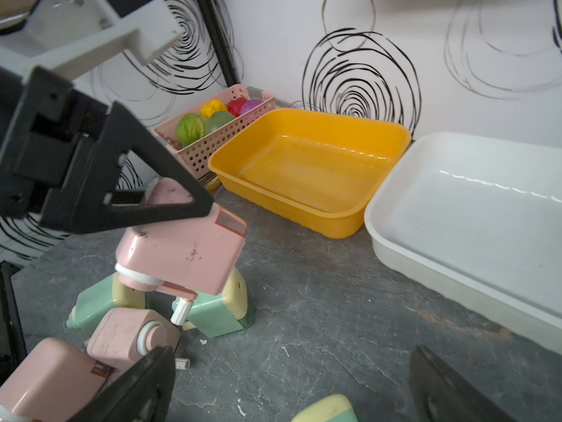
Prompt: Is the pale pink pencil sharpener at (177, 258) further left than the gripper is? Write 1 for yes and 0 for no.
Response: 1

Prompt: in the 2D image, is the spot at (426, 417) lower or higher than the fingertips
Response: Lower.

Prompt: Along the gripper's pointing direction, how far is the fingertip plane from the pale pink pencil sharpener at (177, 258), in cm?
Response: Approx. 8.1 centimeters.

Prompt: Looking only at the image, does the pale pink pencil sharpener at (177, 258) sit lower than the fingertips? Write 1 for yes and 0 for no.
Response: 0.

